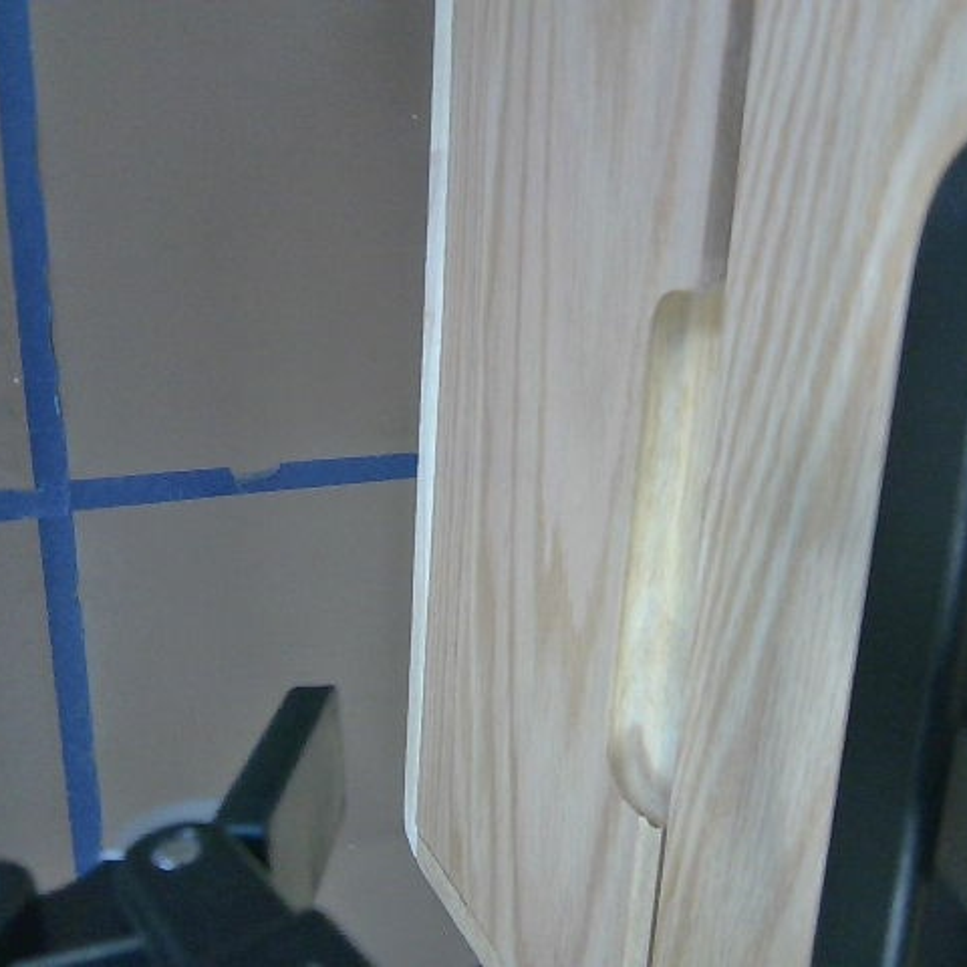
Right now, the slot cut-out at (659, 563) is 6.9 centimetres from the gripper tips.
